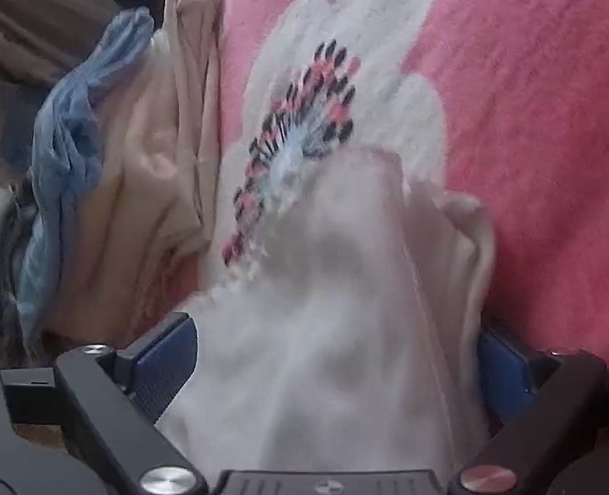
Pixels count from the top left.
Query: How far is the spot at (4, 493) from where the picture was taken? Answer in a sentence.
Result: It's 55 mm away.
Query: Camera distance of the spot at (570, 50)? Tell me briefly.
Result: Roughly 138 mm from the viewpoint.
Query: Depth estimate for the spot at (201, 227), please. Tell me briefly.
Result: Approximately 364 mm.
